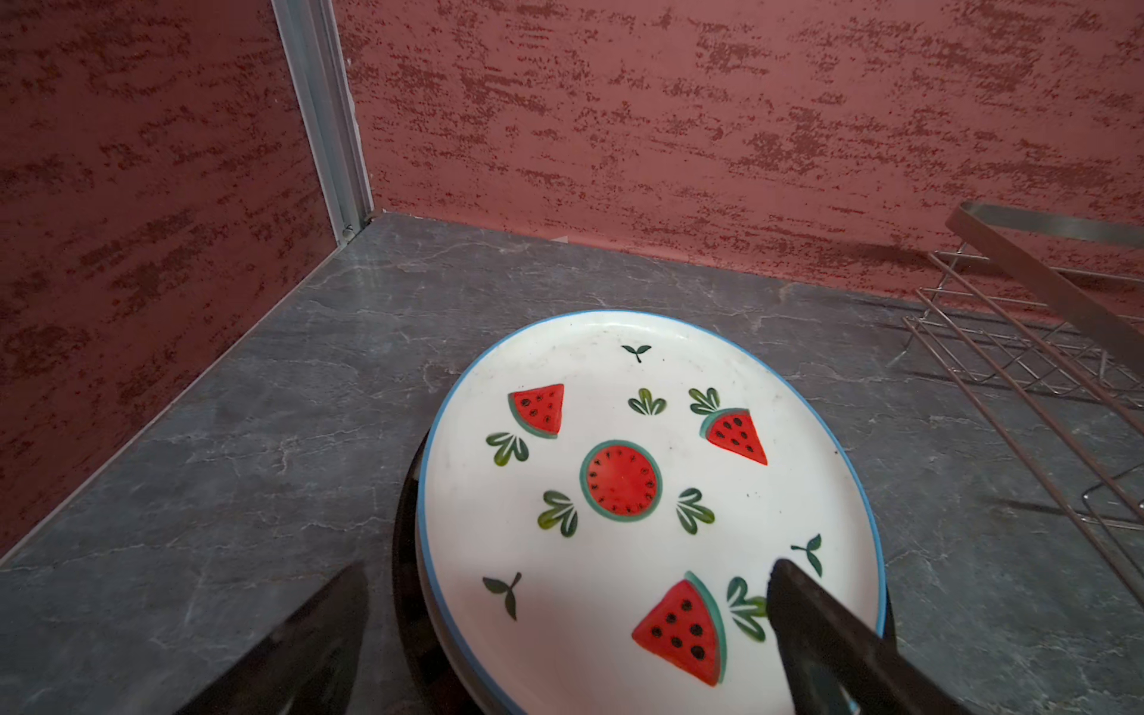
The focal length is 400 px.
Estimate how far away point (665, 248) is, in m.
0.451
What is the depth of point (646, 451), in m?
0.209
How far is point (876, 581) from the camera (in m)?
0.164
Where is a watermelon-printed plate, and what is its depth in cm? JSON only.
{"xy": [629, 465], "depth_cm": 20.2}
